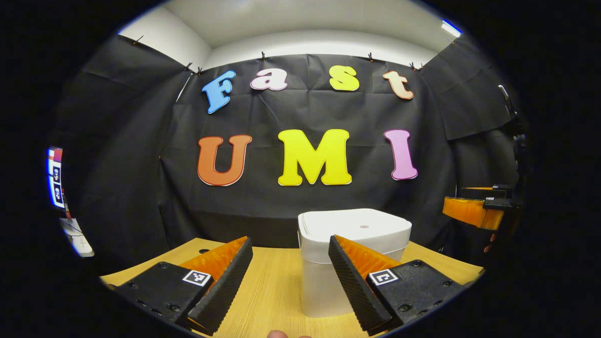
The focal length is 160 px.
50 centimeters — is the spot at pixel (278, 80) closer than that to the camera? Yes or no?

no

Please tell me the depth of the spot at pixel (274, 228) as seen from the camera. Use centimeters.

64.8 centimeters

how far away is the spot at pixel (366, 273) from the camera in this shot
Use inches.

3.0 inches

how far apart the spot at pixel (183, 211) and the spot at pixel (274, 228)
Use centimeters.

48.2 centimeters

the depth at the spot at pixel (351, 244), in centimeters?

12.3 centimeters

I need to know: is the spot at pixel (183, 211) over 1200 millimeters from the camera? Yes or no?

no

